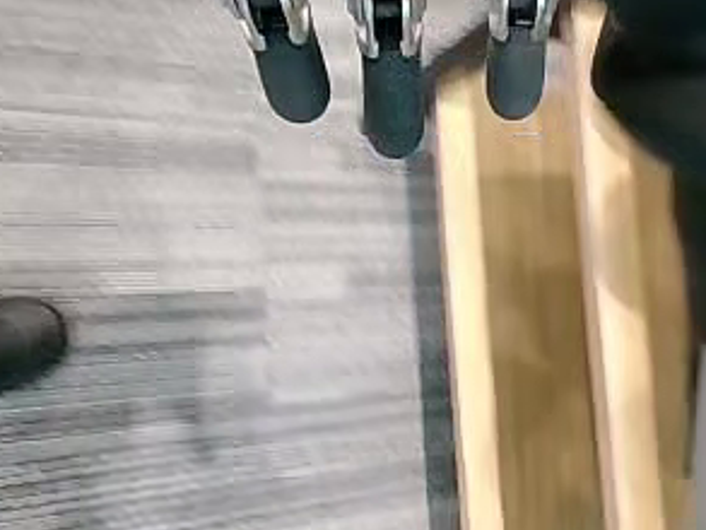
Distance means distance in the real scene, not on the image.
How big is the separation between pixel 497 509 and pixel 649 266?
0.264 meters

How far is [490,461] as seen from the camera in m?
0.568

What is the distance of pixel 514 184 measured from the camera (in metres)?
0.612

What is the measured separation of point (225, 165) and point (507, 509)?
36.6 centimetres

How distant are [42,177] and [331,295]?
24.7 cm

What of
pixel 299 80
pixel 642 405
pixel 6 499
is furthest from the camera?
pixel 6 499

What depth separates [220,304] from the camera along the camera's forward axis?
1.998 feet

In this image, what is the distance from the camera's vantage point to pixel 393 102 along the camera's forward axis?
0.161 m

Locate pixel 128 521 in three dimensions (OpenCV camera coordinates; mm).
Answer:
(-166, 192, 560)

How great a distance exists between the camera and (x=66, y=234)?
568 mm

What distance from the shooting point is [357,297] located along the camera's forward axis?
66.4 cm

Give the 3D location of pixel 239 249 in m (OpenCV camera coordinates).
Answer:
(-0.094, -0.014, 0.622)

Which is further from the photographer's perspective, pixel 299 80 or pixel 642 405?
pixel 642 405

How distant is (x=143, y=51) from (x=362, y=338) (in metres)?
0.303

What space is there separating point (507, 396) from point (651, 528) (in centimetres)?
21.1

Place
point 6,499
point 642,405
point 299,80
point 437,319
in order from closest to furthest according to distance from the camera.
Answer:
1. point 299,80
2. point 642,405
3. point 6,499
4. point 437,319

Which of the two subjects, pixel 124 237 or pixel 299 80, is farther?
pixel 124 237

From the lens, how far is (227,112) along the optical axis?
633 millimetres

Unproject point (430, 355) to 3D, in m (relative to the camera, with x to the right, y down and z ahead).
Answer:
(0.075, 0.086, 0.688)

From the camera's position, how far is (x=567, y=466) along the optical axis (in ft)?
1.961

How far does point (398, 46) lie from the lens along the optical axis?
0.518 feet

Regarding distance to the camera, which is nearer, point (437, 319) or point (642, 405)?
point (642, 405)

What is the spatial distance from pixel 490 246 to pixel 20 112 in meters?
0.375
